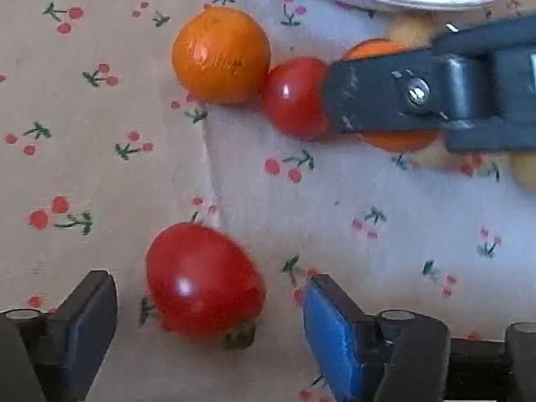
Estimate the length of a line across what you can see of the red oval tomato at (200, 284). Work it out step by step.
Real span ≈ 3.3 cm
Opposite edges: (145, 266), (264, 305)
Span in pixels = sqrt((264 - 145)^2 + (305 - 266)^2) = 125 px
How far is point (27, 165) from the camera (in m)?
0.19
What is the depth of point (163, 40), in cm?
23.4
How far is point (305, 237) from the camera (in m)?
0.20
